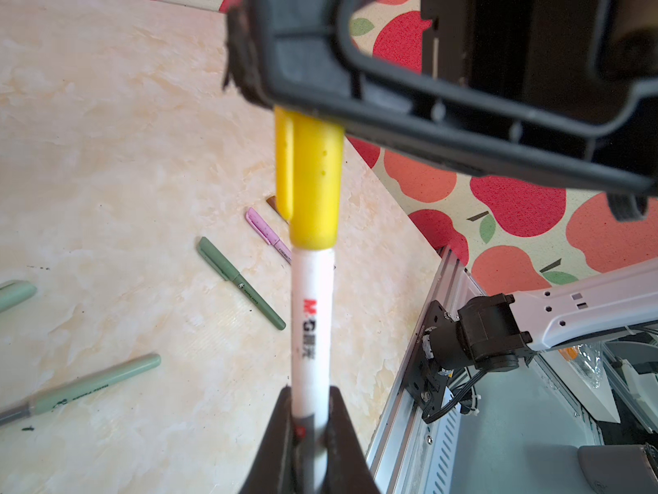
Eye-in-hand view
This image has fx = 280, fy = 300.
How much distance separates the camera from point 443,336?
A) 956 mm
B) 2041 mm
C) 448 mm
C)
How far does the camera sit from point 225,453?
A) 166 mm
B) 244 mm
B)
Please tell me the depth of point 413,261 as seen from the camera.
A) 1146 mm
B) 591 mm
B)
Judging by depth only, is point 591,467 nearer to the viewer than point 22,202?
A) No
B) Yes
A)
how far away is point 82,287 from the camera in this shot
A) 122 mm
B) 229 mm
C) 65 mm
B)
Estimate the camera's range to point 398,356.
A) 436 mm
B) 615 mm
A)
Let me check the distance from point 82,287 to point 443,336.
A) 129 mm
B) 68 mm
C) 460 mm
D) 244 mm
C)
